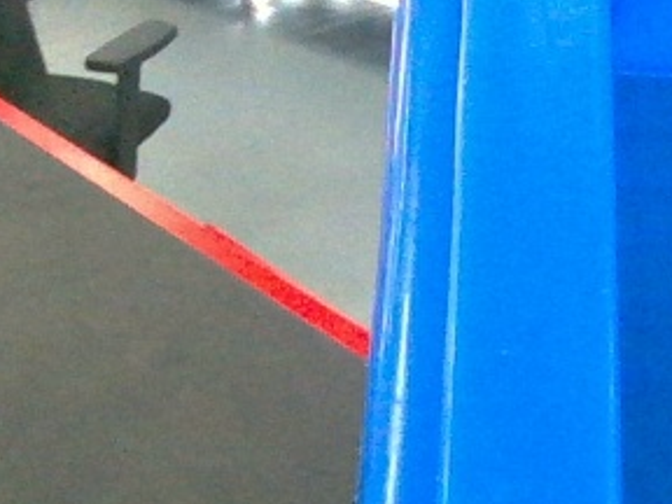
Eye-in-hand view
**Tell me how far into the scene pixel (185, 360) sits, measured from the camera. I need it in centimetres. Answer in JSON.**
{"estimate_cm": 65.7}

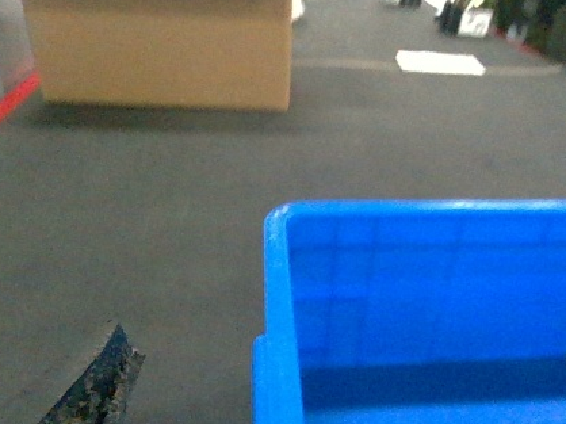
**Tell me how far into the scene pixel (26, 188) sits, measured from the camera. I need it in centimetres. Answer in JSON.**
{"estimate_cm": 77.5}

